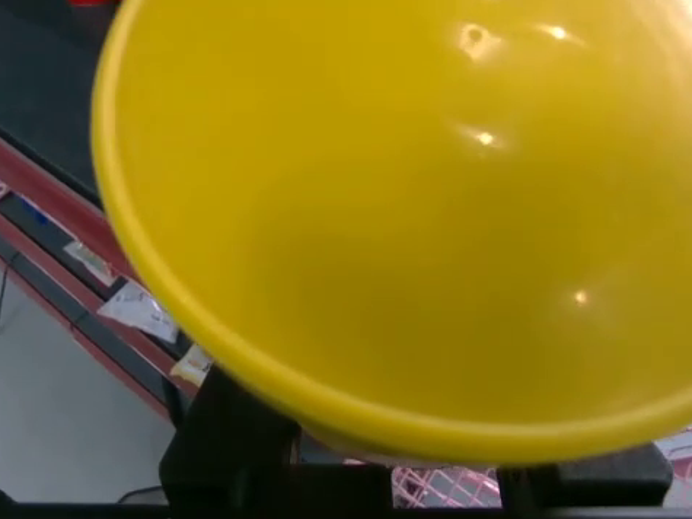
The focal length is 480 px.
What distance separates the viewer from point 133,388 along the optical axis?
1.199 m

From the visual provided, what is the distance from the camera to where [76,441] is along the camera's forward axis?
119.6 centimetres

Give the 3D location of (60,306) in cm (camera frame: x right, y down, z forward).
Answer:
(-78.1, 13.0, 130.3)

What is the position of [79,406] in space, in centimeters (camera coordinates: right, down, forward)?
(-69.0, 38.1, 123.4)

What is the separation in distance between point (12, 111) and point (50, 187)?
12.5 centimetres

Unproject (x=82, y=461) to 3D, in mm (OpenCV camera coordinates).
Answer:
(-648, 498, 1172)

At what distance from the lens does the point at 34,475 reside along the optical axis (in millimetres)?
1162

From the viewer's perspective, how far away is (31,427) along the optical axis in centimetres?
122.1

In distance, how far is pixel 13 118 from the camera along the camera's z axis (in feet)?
1.491

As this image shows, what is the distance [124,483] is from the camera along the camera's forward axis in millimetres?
1144

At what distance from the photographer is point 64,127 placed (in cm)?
44.5

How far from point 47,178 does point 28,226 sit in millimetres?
644

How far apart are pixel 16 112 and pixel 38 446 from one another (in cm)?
105.8

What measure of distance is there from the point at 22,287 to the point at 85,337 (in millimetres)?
297

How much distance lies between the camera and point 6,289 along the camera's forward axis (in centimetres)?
139.2

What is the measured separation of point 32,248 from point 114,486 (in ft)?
1.984

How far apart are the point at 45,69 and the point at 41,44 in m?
0.065

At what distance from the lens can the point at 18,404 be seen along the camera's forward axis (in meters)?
1.252
